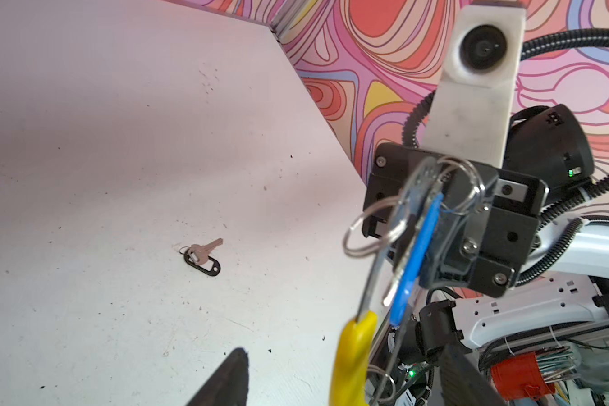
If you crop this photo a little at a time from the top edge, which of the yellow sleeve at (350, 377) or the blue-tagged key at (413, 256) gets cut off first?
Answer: The blue-tagged key
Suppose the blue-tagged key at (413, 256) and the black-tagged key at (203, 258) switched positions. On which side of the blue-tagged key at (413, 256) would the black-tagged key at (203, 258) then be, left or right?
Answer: Right
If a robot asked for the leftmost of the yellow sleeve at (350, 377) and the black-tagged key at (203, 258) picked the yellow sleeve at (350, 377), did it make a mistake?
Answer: Yes
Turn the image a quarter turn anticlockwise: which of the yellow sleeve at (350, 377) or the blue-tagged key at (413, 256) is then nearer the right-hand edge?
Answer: The yellow sleeve
